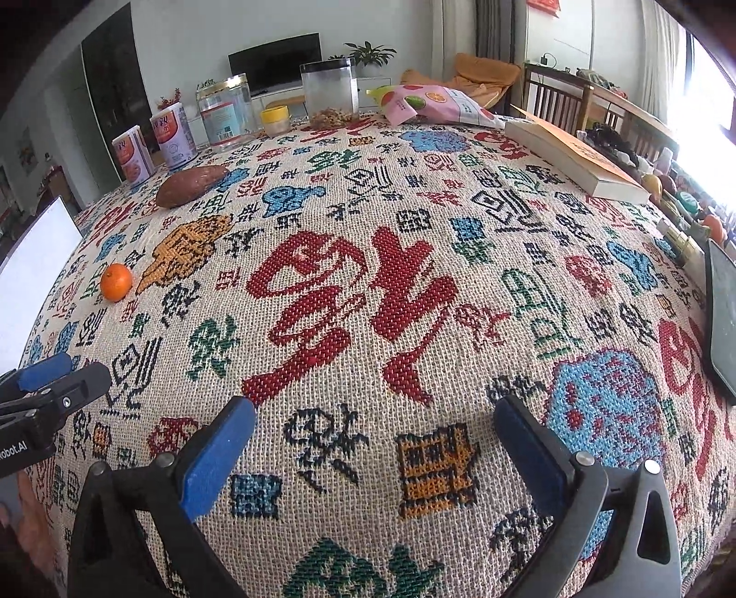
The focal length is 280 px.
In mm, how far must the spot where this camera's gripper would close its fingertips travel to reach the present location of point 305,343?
41

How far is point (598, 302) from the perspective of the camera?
5.39 inches

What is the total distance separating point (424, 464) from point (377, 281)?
98 mm

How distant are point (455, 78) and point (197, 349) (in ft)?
7.855

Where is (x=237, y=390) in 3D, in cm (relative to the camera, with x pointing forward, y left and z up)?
(12.0, 6.3, -3.5)

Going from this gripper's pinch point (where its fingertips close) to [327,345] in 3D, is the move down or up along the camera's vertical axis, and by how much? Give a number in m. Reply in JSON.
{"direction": "up", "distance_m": 0.023}

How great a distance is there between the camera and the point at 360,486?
0.308 ft

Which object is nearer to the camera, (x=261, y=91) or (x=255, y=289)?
(x=255, y=289)

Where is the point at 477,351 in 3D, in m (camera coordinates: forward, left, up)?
(0.125, -0.049, -0.016)

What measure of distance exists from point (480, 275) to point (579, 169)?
23.6cm

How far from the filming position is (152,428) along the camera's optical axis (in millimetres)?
106

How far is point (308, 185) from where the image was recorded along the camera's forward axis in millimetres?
234

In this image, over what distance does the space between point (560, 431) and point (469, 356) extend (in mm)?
56

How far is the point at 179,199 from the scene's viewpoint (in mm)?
239

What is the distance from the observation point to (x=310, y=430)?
0.108 m

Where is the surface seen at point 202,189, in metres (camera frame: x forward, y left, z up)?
(0.249, 0.187, 0.140)

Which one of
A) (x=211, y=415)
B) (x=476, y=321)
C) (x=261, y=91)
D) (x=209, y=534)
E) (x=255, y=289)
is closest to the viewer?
(x=209, y=534)

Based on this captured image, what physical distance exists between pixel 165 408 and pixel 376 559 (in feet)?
0.400

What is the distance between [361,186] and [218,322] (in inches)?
6.34

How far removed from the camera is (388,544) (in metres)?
0.078

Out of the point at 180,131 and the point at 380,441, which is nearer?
the point at 380,441

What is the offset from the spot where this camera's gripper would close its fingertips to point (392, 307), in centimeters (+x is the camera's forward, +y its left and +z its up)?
(1.5, -0.9, 4.1)

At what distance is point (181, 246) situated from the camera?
0.198 meters

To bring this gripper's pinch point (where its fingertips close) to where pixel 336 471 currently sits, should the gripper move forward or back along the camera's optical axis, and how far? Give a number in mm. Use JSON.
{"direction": "back", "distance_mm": 31}

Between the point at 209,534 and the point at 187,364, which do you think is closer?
the point at 209,534

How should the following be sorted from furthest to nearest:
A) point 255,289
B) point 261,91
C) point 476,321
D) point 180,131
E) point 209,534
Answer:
point 261,91, point 180,131, point 255,289, point 476,321, point 209,534

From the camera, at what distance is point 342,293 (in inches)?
6.00
